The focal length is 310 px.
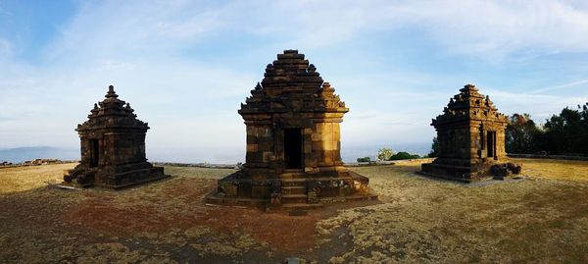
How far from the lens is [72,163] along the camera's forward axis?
2642cm

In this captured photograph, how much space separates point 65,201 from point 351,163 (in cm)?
1599

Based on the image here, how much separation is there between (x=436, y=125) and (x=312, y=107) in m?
9.51

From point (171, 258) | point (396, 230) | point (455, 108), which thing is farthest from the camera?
point (455, 108)

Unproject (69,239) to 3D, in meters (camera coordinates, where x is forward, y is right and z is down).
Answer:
(7.10, -5.15, 2.47)

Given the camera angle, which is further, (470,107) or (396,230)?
(470,107)

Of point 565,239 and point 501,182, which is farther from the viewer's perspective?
point 501,182

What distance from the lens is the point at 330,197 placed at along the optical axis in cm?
1045

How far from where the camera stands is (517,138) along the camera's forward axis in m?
28.8

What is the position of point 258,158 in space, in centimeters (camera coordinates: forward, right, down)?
(1138, -131, 97)

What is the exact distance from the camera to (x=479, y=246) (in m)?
6.21

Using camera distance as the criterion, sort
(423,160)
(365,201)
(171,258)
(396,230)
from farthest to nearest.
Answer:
(423,160) > (365,201) > (396,230) > (171,258)

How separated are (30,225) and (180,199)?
417 centimetres

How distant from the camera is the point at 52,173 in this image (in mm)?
19453

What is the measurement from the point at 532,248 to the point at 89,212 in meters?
11.5

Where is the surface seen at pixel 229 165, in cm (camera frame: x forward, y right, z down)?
(2173, -450, 234)

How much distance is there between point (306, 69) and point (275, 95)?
1674mm

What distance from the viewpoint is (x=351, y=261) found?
5758 mm

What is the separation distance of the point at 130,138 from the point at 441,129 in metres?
16.4

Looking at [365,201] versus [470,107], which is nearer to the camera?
[365,201]

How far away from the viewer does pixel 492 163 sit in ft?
50.0

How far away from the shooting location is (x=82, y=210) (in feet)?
32.0

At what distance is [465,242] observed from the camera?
6434mm
